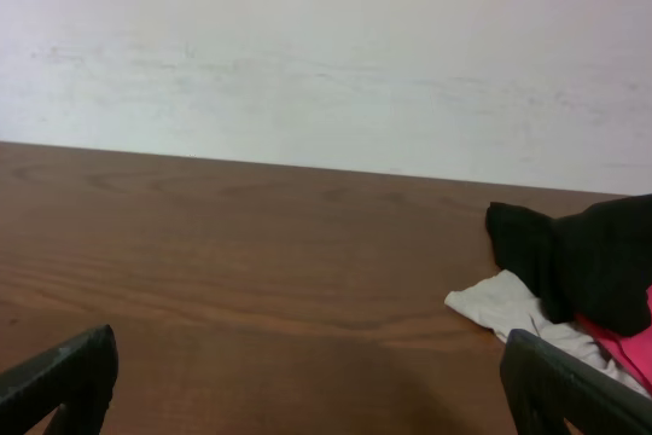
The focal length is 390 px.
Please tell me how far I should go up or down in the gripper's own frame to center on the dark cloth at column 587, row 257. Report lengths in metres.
Down by 0.091 m.
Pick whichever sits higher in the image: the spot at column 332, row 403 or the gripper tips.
The gripper tips.
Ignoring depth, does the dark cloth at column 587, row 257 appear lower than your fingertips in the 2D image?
No.
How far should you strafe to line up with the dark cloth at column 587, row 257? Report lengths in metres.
Right by 0.224 m.
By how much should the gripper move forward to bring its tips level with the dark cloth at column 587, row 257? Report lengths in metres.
0.202 m.
